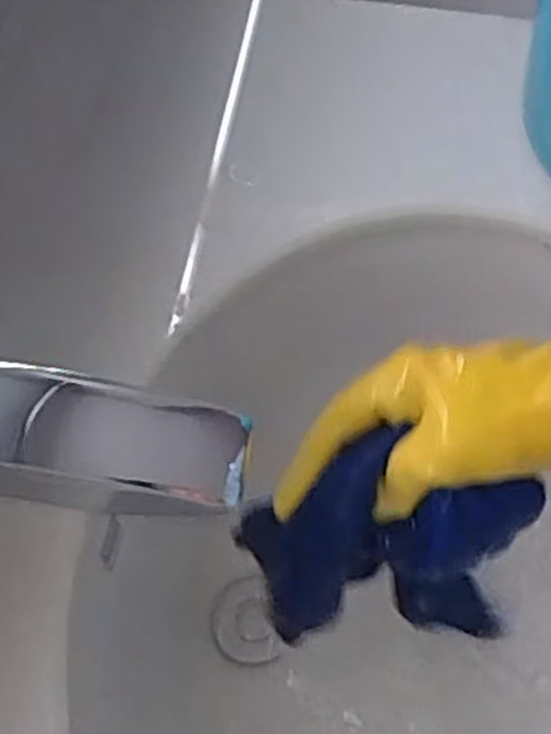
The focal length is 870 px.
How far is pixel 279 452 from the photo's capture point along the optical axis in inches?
20.60

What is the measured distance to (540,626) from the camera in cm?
53.2

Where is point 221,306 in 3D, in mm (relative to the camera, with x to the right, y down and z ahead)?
(-30, -34, 518)

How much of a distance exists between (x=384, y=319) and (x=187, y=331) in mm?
120

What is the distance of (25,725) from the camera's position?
1.348ft

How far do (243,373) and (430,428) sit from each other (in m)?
0.16

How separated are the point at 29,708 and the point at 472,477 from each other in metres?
0.23

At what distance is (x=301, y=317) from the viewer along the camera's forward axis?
52.9 cm

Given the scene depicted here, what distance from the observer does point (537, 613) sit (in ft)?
1.76

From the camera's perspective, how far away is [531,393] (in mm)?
375

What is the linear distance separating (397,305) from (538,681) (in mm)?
251

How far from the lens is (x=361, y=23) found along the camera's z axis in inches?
24.22

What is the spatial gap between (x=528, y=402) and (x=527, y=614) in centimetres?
22.4

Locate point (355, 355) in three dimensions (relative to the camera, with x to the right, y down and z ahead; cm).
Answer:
(5.1, -0.6, 53.7)

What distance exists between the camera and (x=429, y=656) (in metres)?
0.54

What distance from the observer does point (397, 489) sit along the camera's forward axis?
40.8 cm

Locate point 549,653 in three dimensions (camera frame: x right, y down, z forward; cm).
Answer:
(17.3, 18.1, 52.4)
